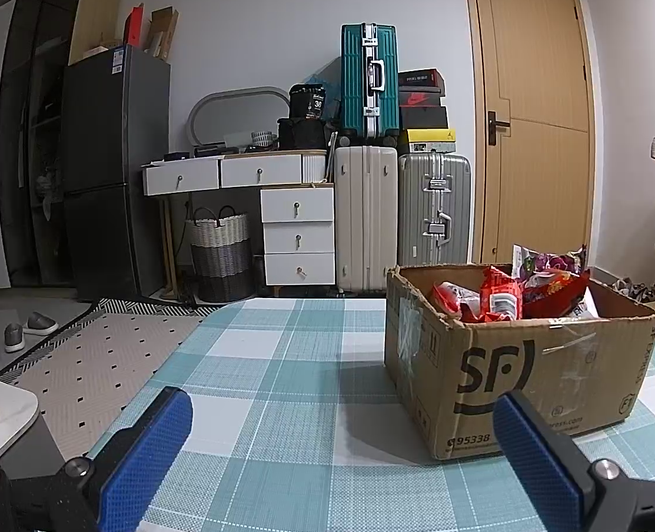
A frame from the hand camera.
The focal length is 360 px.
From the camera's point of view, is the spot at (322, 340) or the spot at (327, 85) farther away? the spot at (327, 85)
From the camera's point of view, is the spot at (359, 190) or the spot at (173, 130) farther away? the spot at (173, 130)
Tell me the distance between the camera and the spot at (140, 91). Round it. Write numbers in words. one hundred sixty-four centimetres
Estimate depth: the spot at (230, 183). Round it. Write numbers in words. one hundred sixty-six centimetres
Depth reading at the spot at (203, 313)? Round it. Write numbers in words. one hundred sixty-nine centimetres
